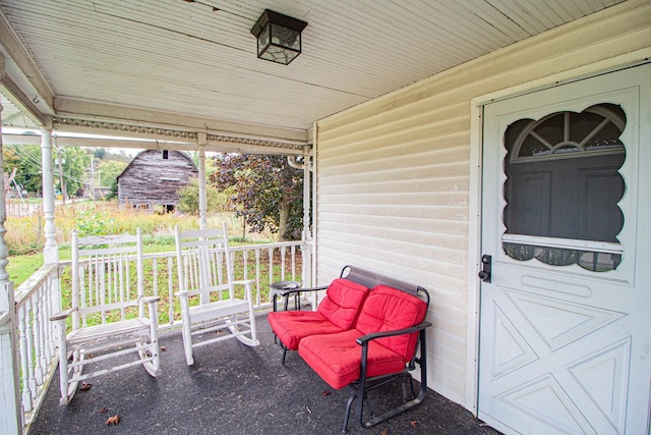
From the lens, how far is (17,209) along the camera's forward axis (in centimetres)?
647

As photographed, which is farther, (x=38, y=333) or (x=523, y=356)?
(x=38, y=333)

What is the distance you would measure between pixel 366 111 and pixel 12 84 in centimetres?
296

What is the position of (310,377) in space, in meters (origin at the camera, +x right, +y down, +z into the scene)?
(-0.14, 1.48, 2.82)

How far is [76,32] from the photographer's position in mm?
1837

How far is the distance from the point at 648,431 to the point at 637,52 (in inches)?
76.8

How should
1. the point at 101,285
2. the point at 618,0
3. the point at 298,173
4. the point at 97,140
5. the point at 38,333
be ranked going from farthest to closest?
the point at 298,173 > the point at 97,140 > the point at 101,285 > the point at 38,333 > the point at 618,0

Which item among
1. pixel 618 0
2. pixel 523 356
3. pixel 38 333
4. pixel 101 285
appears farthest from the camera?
pixel 101 285

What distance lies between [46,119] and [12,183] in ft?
26.9

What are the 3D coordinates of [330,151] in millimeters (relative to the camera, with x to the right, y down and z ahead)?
(60, -873, 4012)

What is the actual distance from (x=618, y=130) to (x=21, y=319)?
399cm

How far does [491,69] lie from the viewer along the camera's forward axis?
2.21 metres

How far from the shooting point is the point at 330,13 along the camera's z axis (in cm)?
169

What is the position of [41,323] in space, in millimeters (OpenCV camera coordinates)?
(-2449, 911, 2619)

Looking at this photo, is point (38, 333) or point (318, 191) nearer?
point (38, 333)

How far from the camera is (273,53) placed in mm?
1943

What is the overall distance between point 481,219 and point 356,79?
1.59 m

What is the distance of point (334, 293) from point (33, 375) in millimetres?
2525

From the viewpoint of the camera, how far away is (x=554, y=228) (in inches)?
76.6

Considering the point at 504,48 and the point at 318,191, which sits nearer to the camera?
the point at 504,48

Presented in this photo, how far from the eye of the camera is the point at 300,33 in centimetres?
180

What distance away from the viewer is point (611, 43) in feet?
5.44

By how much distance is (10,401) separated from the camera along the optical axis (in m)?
1.79
